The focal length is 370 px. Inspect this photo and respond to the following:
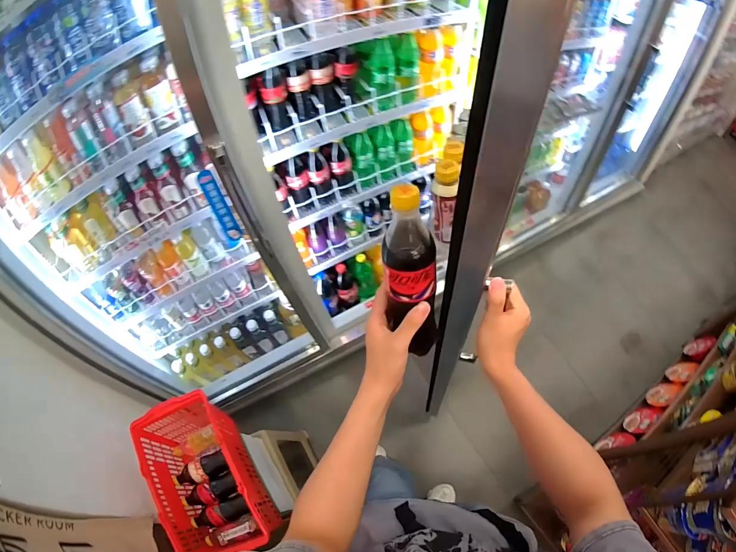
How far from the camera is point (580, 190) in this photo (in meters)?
1.577

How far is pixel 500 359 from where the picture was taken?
43.0 centimetres

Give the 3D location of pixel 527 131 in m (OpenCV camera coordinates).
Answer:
(0.107, -0.100, 0.222)

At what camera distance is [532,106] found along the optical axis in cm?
20.4

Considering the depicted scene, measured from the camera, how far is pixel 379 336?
1.434ft

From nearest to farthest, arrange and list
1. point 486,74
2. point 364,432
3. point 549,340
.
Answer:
point 486,74 → point 364,432 → point 549,340

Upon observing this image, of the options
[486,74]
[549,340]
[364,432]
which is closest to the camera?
[486,74]

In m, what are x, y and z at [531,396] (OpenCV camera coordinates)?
(0.196, 0.156, 0.412)

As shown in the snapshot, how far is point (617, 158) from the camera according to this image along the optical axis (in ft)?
6.001

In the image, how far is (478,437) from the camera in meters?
1.310

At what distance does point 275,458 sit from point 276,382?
1.625ft

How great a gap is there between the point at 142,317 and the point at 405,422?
117.9cm

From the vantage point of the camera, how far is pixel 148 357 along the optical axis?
3.844 feet

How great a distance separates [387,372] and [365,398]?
43 millimetres

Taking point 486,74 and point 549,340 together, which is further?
point 549,340

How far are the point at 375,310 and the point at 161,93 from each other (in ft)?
2.220

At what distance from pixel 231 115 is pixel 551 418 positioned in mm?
720

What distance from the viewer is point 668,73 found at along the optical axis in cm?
132.1

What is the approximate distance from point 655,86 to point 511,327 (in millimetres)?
2088

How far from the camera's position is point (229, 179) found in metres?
0.657

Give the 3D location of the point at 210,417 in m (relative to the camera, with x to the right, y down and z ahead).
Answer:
(-0.397, 0.336, 0.788)

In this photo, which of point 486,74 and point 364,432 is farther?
point 364,432
